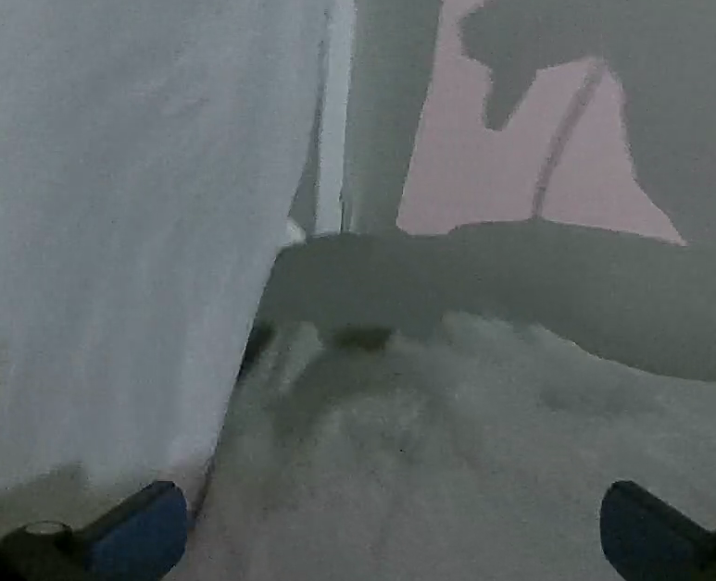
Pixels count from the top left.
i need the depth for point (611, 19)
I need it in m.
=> about 0.257 m
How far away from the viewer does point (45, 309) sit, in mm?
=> about 198 mm
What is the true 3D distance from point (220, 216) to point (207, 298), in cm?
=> about 3.1 cm
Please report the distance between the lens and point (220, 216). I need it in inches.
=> about 10.0 in
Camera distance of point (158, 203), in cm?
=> about 22.7 cm
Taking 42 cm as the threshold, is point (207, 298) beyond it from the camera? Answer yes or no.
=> no
